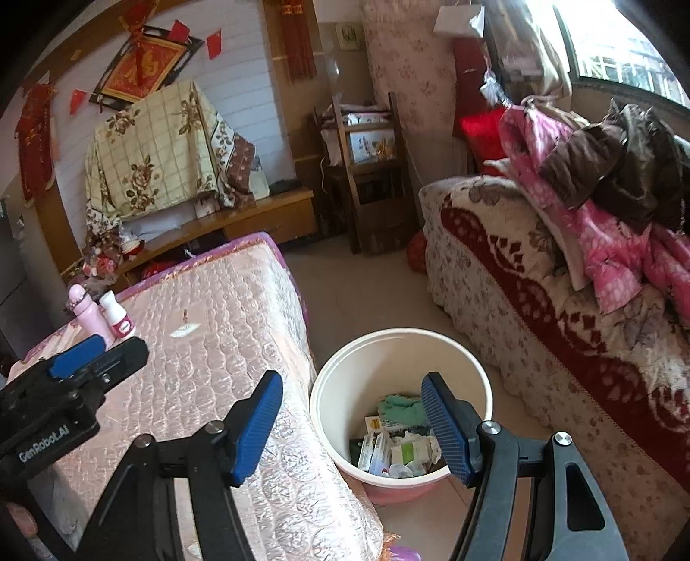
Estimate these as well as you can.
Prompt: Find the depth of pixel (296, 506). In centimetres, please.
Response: 17.9 centimeters

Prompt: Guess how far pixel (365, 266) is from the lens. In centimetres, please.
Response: 142.8 centimeters

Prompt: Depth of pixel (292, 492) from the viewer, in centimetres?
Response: 19.1 centimeters

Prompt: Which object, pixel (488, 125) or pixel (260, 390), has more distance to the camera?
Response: pixel (488, 125)

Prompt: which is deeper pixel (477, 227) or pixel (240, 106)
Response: pixel (240, 106)

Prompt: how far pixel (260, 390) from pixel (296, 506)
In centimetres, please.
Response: 16.4 centimeters

